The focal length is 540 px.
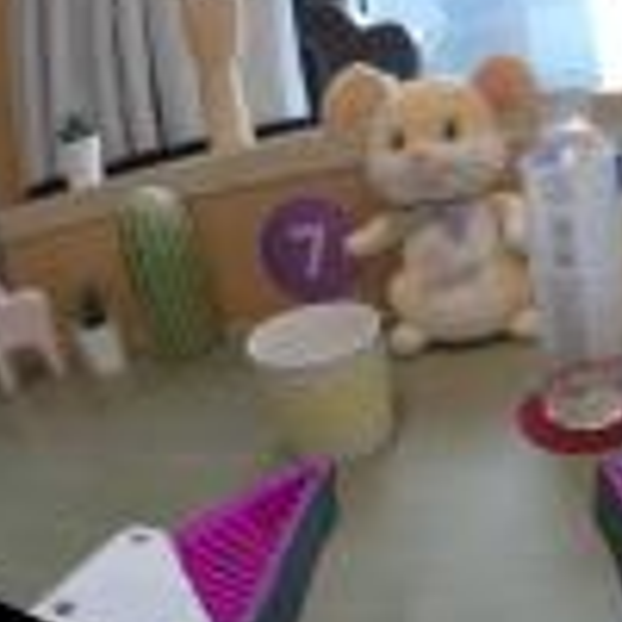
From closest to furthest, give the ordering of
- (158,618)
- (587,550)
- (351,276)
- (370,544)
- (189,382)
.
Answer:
1. (158,618)
2. (587,550)
3. (370,544)
4. (189,382)
5. (351,276)

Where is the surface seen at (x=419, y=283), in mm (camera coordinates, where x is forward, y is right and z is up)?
(460, 92, 24)

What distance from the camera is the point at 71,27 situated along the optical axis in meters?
0.832

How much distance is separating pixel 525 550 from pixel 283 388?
172mm

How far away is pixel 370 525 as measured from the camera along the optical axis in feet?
0.989

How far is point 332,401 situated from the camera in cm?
33.8

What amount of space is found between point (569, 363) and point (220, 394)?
0.317 metres

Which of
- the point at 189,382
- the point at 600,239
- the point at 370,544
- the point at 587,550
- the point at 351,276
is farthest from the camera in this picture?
the point at 351,276

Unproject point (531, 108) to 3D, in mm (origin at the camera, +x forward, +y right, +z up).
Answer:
(395, 175, 165)

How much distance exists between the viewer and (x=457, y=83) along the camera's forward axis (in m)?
0.418

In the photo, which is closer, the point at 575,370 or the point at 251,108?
the point at 575,370

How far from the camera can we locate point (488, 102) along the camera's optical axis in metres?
0.413

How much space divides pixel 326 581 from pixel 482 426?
6.35 inches

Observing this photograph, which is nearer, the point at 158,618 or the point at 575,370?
the point at 158,618

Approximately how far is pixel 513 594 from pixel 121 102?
926 millimetres

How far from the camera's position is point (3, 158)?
0.977 m

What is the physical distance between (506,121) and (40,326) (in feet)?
1.868

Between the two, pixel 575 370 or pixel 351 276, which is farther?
pixel 351 276

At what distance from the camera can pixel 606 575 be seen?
0.213 m

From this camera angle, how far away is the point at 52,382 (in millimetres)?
619

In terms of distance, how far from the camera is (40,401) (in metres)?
0.574

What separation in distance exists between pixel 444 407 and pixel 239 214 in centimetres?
32.0

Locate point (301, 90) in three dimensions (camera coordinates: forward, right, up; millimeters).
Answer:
(889, -30, 375)
